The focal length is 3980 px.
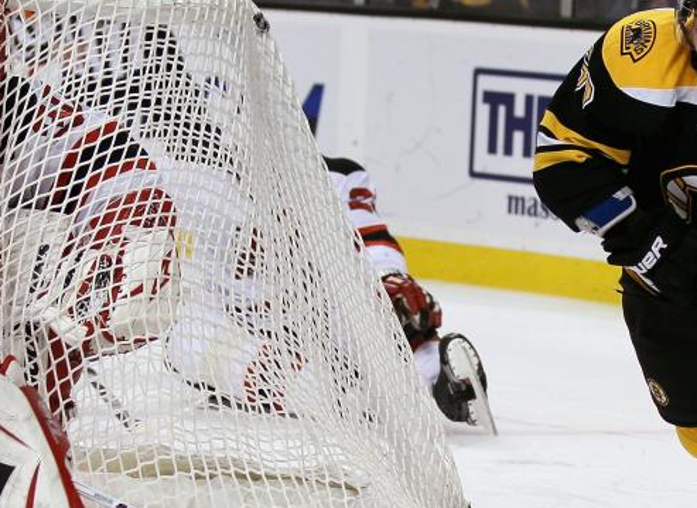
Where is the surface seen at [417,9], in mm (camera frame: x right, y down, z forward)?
(228, -803, 13084)

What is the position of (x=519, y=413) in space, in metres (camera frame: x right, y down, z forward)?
(0.40, 0.37, 9.32)

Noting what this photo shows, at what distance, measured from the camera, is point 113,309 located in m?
5.73

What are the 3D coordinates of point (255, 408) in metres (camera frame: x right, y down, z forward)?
(-0.14, 0.23, 5.95)

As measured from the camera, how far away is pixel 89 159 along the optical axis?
5.75m

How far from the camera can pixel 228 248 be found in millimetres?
5950

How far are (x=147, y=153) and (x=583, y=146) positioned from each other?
0.64m

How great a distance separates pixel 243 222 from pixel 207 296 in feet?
0.40

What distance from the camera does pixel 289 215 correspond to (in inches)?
241

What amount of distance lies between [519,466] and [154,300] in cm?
255

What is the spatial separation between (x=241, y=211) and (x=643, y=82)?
26.0 inches

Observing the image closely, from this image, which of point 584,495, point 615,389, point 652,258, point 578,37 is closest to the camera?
point 652,258

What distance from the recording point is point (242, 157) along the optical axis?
236 inches

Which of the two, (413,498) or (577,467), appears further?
(577,467)

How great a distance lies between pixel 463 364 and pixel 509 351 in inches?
81.7

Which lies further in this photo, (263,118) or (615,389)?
(615,389)

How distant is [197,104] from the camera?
592 cm

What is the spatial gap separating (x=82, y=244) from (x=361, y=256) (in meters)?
0.65

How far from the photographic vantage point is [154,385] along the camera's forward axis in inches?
228

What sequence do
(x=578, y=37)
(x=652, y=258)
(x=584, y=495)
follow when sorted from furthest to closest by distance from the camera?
(x=578, y=37) → (x=584, y=495) → (x=652, y=258)

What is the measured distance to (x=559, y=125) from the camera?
592 cm

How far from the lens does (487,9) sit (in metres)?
13.4

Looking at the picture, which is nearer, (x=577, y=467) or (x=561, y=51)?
(x=577, y=467)
